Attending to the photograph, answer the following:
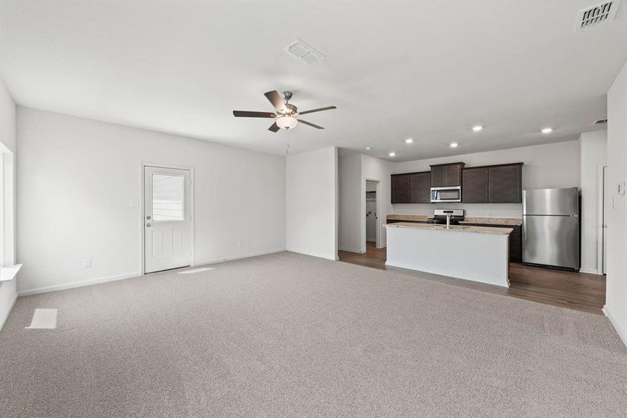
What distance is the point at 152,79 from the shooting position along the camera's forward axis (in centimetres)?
279

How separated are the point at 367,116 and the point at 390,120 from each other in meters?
0.48

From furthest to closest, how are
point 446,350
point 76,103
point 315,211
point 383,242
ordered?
1. point 383,242
2. point 315,211
3. point 76,103
4. point 446,350

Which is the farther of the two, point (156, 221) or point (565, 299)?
point (156, 221)

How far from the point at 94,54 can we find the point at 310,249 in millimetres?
5175

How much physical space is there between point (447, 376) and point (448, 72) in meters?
2.80

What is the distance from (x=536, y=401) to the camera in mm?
1677

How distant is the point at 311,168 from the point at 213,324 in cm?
443

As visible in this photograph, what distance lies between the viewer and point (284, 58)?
7.81 feet

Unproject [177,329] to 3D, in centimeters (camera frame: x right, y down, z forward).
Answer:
(-141, 125, 265)

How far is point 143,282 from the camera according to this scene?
4230 mm

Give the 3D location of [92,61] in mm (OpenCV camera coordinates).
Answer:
(-2107, -1401, 2441)

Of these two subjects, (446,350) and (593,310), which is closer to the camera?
(446,350)

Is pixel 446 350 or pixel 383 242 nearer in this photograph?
pixel 446 350

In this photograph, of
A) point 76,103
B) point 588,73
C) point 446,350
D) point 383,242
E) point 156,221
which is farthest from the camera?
point 383,242

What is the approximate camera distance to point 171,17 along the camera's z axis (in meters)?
1.88

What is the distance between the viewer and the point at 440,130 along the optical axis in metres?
4.73

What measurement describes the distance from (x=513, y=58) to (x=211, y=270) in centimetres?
531

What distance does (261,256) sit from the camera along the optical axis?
6.39 metres

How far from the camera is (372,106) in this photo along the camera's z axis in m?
3.57

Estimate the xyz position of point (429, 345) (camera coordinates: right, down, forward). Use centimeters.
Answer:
(105, 125, 234)

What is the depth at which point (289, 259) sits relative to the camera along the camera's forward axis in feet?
19.5

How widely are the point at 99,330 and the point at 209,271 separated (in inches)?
90.9
